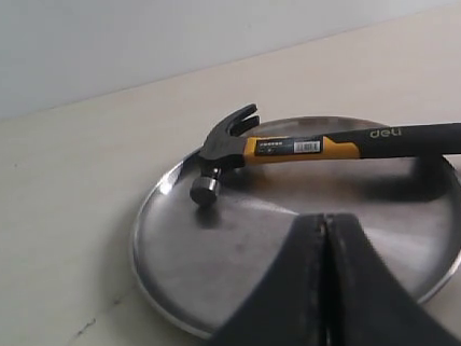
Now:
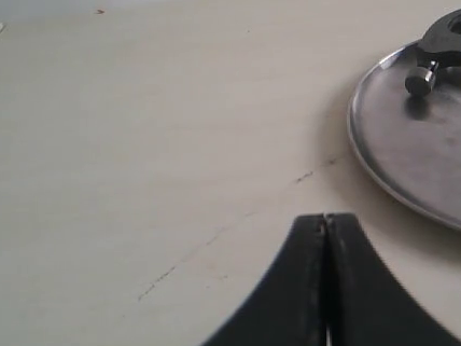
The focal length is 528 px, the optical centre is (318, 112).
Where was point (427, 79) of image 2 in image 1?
[210, 188]
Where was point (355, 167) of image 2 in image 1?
[143, 302]
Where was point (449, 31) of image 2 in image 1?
[228, 135]
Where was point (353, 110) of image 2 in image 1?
[135, 238]
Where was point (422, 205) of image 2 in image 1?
[214, 328]
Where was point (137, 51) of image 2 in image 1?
out of view
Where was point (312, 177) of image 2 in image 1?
[95, 325]
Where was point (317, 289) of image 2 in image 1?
on the gripper
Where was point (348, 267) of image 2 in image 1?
on the gripper
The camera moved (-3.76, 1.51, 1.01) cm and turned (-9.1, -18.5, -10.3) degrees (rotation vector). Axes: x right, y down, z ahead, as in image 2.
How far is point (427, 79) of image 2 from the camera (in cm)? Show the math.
In image 1: (210, 188)
Lens distortion: small
Without the rotation = (210, 188) rotated by (9.1, 18.5, 10.3) degrees = (378, 98)
Shift in x = 378 - 427 = -49 px
Pixels from centre = 378 - 318 = 60 px
Depth = (focal length * move right - pixels from centre * move ahead) / shift = (528 * (-3.76) - 60 * 1.01) / (-49) = (-1985.28 - 60.6) / (-49) = -2045.88 / (-49) = 41.8 cm
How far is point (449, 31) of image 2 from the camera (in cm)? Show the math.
In image 1: (228, 135)
Lens distortion: small
Without the rotation = (228, 135) rotated by (9.1, 18.5, 10.3) degrees = (404, 50)
Shift in x = 404 - 449 = -45 px
Pixels from centre = 404 - 318 = 86 px
Depth = (focal length * move right - pixels from centre * move ahead) / shift = (528 * (-3.76) - 86 * 1.01) / (-45) = (-1985.28 - 86.86) / (-45) = -2072.14 / (-45) = 46.0 cm
